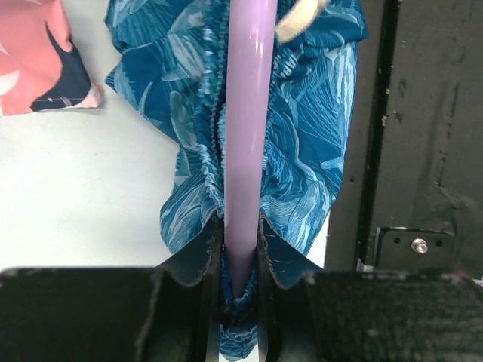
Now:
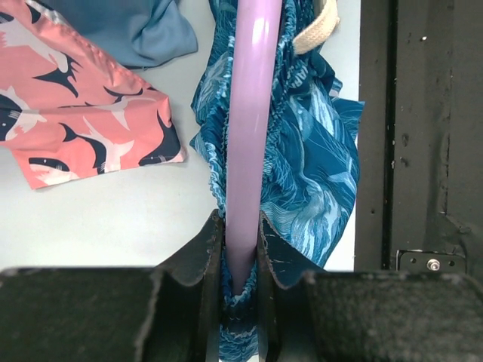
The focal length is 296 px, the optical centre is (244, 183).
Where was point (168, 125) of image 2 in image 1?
[67, 48]
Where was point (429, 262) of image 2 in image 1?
[415, 242]
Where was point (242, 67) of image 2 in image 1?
moved
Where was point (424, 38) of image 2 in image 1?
out of view
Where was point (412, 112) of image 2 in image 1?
[415, 50]
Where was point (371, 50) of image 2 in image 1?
out of view
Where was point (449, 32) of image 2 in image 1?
out of view
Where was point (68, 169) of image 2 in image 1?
out of view
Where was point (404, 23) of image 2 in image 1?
out of view
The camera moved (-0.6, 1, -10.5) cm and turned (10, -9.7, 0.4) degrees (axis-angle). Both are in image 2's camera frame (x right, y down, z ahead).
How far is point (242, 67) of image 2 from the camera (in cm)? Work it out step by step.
In image 1: it moved, so can't triangulate
Depth by eye: about 8.1 cm
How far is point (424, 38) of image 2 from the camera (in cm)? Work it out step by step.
In image 1: out of view, so can't triangulate
Depth by eye: about 35.5 cm
